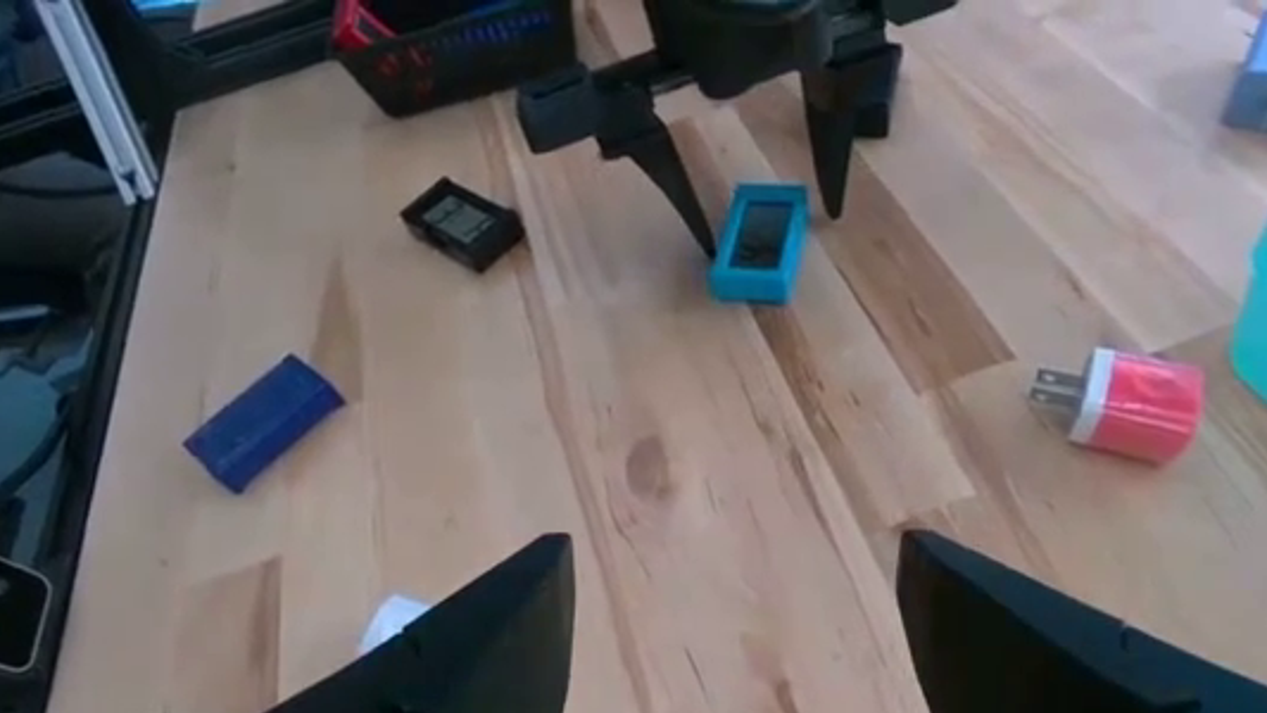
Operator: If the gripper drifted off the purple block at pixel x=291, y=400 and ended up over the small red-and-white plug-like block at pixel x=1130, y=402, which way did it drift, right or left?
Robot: right
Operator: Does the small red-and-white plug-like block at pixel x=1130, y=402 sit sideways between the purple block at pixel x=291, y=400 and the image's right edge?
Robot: yes
